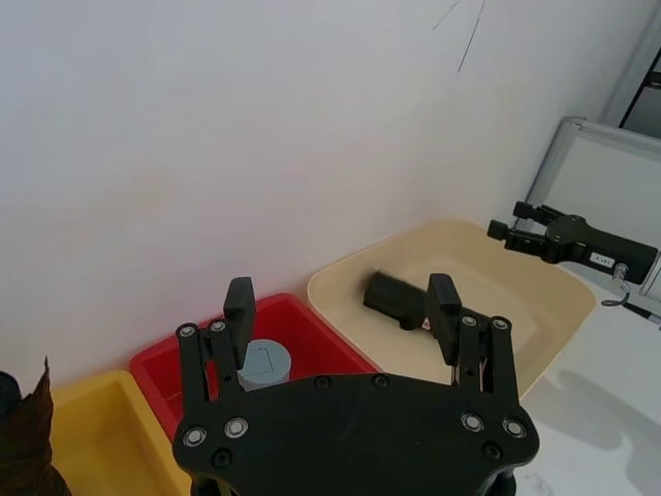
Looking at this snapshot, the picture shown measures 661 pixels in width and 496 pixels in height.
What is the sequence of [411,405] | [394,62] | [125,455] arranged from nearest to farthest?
[411,405] < [125,455] < [394,62]

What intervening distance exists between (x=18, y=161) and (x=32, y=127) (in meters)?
0.023

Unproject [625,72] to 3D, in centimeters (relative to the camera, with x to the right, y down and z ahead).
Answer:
(69.6, -42.6, 95.4)

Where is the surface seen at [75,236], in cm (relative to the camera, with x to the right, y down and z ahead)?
(-18.1, -1.2, 28.7)

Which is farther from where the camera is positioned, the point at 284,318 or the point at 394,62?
the point at 284,318

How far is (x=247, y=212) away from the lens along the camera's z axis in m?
0.383

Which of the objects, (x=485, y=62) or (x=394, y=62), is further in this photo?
(x=485, y=62)

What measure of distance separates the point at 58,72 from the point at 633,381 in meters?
0.682

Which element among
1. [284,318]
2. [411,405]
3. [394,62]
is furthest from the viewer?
[284,318]

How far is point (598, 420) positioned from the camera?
46.7 centimetres

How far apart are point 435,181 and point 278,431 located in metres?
0.545

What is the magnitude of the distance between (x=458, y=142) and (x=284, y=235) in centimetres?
30.9

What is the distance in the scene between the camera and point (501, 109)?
621mm

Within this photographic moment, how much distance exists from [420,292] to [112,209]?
0.385 meters

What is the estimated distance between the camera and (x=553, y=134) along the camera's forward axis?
0.833 meters

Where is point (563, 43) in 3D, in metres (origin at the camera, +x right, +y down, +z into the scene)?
(0.377, -0.340, 0.655)

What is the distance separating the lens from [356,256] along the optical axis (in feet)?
1.752

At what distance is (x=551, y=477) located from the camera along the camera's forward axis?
398 mm

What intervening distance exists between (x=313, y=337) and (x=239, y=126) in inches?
8.78

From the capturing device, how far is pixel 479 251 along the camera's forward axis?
0.655 metres

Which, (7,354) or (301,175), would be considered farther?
(301,175)

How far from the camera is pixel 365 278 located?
1.863 feet

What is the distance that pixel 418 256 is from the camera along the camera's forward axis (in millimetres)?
653
